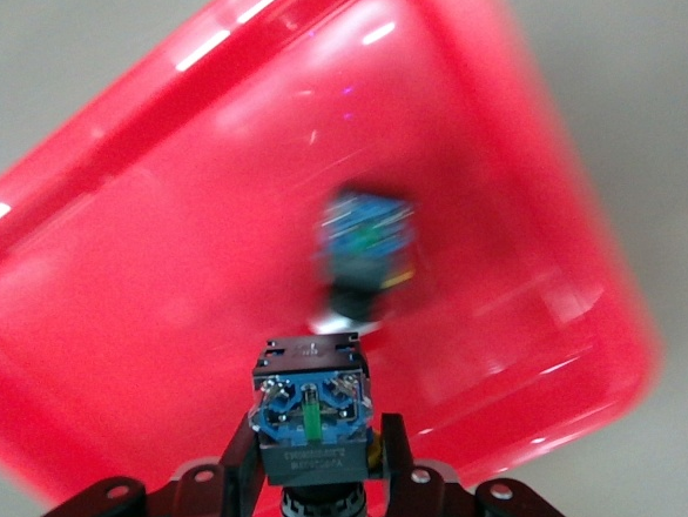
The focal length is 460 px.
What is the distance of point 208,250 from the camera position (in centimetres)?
23.2

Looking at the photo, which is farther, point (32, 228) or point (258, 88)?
point (32, 228)

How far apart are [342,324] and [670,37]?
0.188 meters

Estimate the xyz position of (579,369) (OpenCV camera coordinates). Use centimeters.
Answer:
(13.0, 6.1, 24.6)

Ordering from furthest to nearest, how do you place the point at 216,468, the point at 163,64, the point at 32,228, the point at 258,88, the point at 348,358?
the point at 32,228, the point at 258,88, the point at 163,64, the point at 348,358, the point at 216,468

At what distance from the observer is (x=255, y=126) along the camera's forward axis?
208 millimetres

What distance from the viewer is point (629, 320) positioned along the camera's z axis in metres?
0.208

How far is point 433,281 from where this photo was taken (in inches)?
9.27

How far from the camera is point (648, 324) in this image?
0.243 metres

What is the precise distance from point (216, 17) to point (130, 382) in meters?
0.202

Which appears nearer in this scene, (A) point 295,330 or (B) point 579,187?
(B) point 579,187

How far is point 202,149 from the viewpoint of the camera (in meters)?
0.212

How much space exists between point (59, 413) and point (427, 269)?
0.236 metres

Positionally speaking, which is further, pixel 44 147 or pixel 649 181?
pixel 649 181

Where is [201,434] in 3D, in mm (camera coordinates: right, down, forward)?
(-88, 108, 278)

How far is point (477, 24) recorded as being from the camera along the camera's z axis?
0.168 meters

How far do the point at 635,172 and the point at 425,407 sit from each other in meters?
0.166

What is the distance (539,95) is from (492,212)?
55 millimetres

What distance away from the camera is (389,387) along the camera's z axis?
0.262m

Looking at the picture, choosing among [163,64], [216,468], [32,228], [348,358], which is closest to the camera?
[216,468]

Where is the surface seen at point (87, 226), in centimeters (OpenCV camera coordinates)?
(-12.8, -1.6, 22.8)

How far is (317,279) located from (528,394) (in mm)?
138

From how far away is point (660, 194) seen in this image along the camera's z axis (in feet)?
0.708
